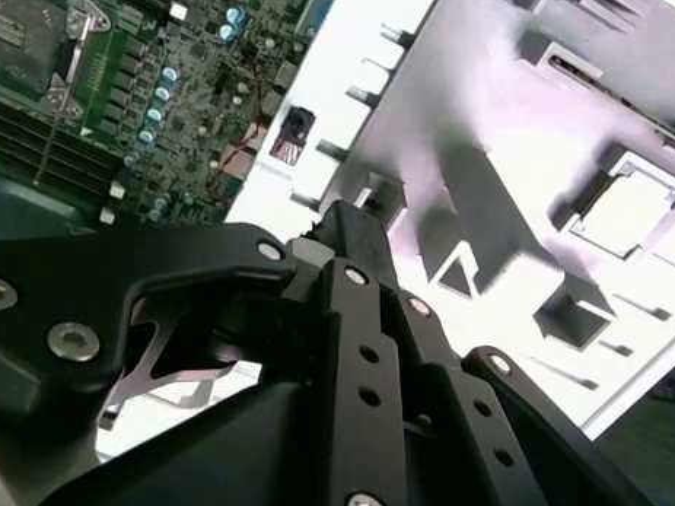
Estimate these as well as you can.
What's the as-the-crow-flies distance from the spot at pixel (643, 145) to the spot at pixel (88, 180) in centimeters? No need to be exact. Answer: 35
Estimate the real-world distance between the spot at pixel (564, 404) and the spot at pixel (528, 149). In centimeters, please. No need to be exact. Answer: 23
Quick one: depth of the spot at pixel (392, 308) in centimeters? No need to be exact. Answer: 13
